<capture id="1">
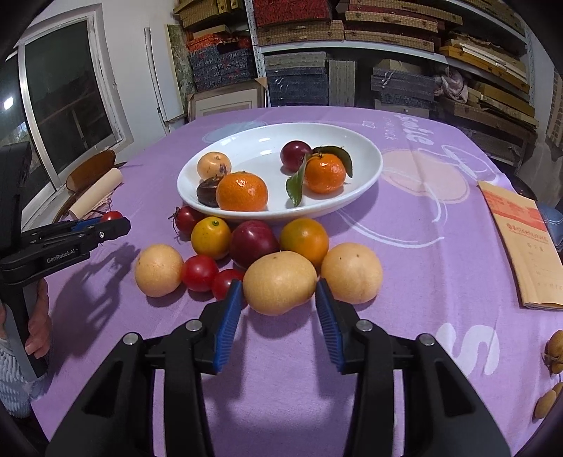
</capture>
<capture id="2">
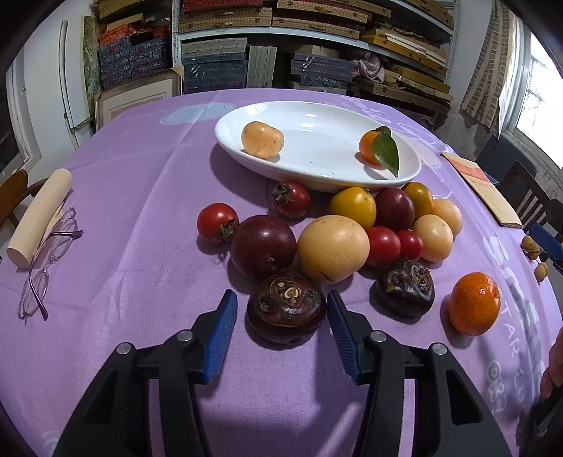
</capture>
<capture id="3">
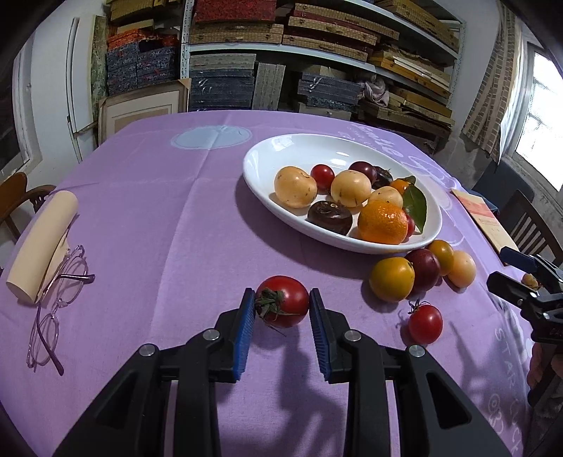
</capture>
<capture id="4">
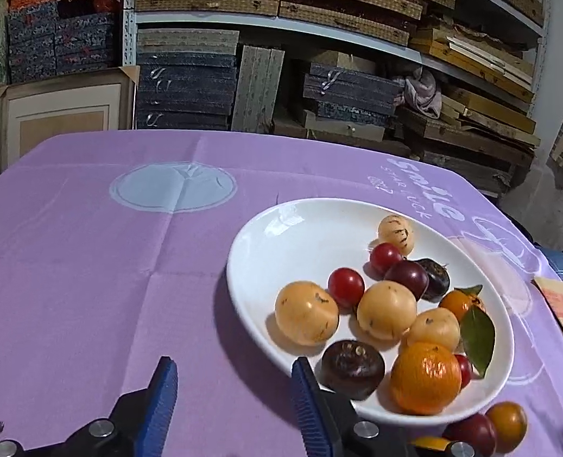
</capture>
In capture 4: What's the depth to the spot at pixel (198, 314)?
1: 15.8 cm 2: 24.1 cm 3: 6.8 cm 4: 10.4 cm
2
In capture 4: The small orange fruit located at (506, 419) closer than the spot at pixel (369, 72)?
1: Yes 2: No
1
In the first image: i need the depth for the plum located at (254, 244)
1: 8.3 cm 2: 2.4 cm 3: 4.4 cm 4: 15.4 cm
4
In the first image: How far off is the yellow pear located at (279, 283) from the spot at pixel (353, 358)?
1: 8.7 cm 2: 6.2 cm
2
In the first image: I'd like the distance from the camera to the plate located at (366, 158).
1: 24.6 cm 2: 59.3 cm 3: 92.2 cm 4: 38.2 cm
1
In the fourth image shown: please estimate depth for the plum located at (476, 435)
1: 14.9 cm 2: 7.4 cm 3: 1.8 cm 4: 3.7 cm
1
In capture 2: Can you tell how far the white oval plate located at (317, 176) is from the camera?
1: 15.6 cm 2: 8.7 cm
1
